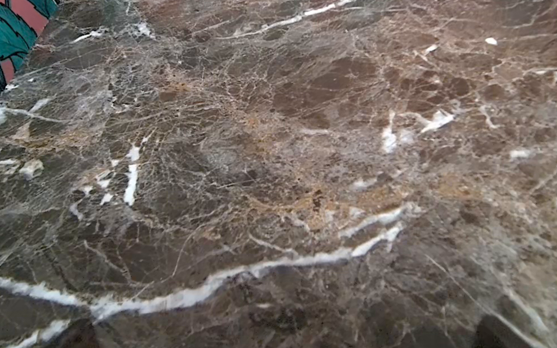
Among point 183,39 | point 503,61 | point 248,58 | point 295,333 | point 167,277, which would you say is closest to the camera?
point 295,333

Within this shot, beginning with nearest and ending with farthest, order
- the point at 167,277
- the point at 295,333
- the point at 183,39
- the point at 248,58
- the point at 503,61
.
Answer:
the point at 295,333 → the point at 167,277 → the point at 503,61 → the point at 248,58 → the point at 183,39

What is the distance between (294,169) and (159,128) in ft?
0.31

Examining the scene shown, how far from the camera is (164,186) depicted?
0.22 meters

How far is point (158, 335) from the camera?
0.18m

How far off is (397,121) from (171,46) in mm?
178

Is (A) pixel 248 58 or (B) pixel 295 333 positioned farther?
(A) pixel 248 58

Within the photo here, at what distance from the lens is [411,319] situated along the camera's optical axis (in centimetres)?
16.2

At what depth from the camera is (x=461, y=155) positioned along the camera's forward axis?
194 mm

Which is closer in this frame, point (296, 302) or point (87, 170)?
point (296, 302)

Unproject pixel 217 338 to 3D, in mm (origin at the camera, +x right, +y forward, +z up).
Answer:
(-26, 172, -64)

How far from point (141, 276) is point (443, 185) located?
15.3 centimetres

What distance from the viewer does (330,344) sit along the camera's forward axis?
16.2 cm

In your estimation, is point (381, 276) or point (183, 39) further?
point (183, 39)

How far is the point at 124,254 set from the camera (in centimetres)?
20.0

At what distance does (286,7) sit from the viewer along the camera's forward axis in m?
0.28

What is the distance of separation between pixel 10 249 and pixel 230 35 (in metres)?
0.19

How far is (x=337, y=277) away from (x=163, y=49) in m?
0.20

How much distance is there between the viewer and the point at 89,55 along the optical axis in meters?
0.29

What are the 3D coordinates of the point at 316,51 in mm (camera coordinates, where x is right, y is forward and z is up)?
(26, 252, 80)

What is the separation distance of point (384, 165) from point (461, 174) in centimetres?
3.7

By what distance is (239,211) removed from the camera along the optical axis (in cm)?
20.1

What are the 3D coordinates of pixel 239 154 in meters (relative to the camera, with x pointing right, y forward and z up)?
(-0.023, 0.220, 0.012)
